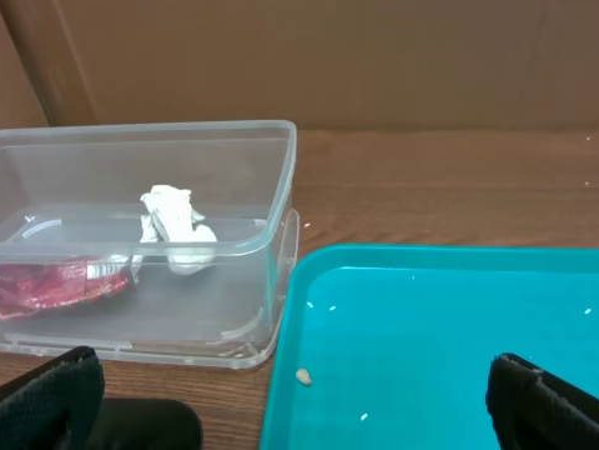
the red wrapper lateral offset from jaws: 7.4 inches to the left.
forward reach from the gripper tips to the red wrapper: 5.9 inches.
